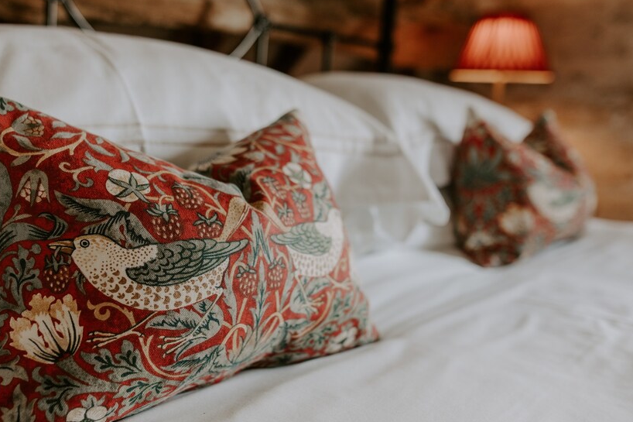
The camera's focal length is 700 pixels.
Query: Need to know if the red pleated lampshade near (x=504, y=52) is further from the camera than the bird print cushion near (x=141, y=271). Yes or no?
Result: Yes.
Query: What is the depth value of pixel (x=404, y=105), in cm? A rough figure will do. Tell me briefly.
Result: In this image, the depth of pixel (x=404, y=105) is roughly 127 centimeters.
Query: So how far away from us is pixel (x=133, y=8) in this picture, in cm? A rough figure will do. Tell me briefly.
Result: From where the picture was taken, pixel (x=133, y=8) is about 146 centimeters away.
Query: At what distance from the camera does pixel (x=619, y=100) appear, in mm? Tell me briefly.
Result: Pixel (x=619, y=100) lies at roughly 1995 millimeters from the camera.
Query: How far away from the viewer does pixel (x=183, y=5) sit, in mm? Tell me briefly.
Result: The distance between the lens and pixel (x=183, y=5) is 1536 millimeters.
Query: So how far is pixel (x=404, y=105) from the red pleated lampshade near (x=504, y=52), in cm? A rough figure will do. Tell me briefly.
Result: Between pixel (x=404, y=105) and the red pleated lampshade near (x=504, y=52), the distance is 83 centimeters.
